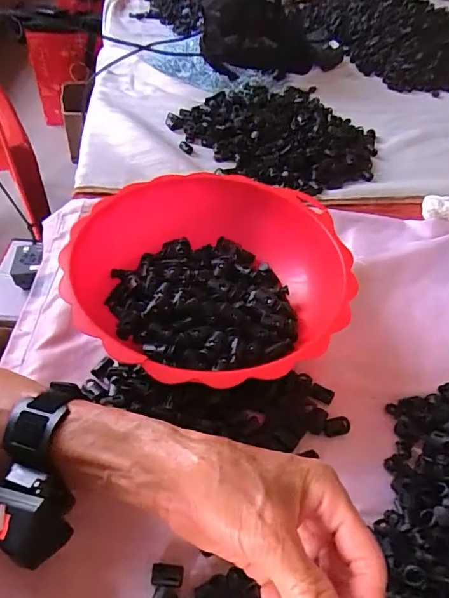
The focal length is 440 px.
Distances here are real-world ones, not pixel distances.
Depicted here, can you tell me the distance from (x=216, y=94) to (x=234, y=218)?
0.353m

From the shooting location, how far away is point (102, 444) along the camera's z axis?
0.250 meters

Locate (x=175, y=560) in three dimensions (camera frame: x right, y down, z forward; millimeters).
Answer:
(-32, 169, 283)

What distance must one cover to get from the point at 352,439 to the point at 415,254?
24.1cm

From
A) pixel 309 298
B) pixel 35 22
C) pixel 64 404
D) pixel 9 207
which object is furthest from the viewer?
pixel 35 22

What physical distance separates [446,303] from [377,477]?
8.55 inches

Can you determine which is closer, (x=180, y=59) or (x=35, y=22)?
(x=180, y=59)

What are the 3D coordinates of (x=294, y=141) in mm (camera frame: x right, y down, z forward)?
(97, -220, 610)

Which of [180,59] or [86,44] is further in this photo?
[86,44]

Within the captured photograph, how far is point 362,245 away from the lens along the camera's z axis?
1.635 feet

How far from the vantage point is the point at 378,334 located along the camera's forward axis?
41.8 centimetres

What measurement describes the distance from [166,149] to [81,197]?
0.144 m

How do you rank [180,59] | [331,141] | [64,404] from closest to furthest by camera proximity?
[64,404] < [331,141] < [180,59]

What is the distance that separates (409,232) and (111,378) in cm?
38.6

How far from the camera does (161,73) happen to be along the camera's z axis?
73.8 centimetres

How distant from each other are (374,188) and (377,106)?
0.829ft

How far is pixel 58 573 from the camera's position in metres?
0.272

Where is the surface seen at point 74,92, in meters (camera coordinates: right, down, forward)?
(-0.514, -0.710, 1.499)

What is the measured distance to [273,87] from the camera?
2.417 ft

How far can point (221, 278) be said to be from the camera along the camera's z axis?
40.7 centimetres

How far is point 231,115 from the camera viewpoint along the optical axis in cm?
65.0

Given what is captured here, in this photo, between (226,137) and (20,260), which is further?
(20,260)

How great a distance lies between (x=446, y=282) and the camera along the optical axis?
0.476m
